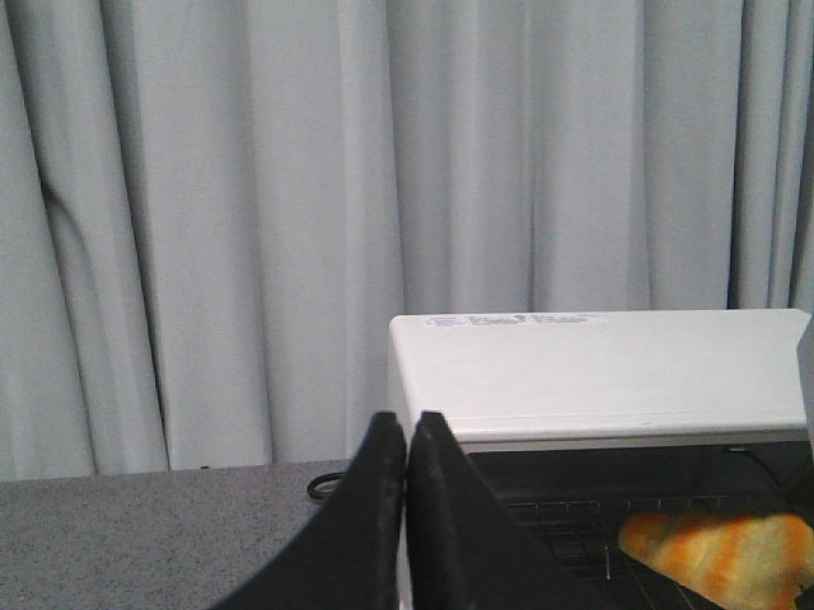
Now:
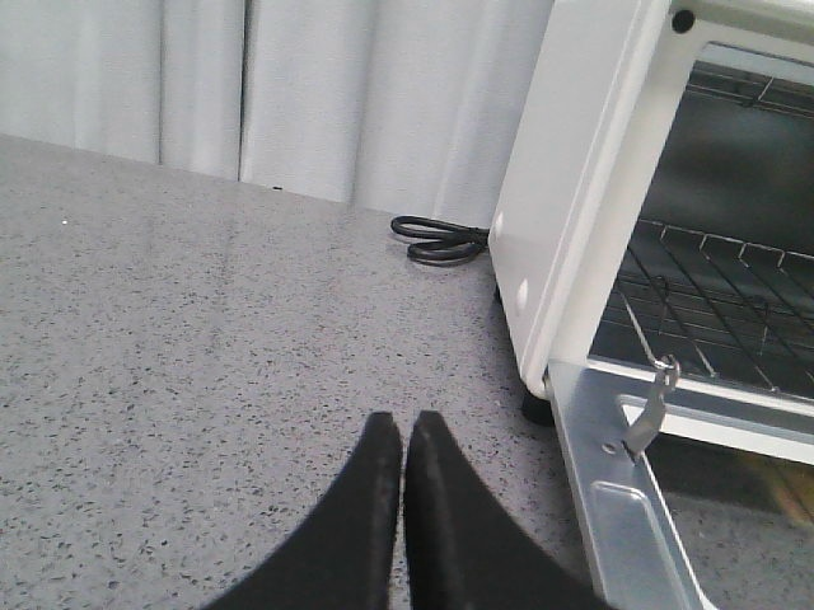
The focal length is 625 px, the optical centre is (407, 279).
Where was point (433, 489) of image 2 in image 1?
on the gripper
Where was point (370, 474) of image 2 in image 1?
on the gripper
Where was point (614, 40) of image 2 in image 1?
hidden
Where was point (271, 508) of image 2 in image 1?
out of view
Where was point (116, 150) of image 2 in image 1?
[53, 473]
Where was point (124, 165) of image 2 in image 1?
[63, 490]
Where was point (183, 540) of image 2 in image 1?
out of view
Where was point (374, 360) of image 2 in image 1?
out of view
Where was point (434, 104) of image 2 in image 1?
[325, 365]
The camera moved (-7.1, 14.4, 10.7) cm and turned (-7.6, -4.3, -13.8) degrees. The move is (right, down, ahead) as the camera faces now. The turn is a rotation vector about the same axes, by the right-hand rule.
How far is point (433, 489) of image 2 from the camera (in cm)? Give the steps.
Match in image 1: it moves with the camera, so can't triangulate
Depth ≈ 8.4 cm
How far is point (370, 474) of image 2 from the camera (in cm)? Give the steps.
Match in image 1: it moves with the camera, so can't triangulate
Depth ≈ 8.7 cm
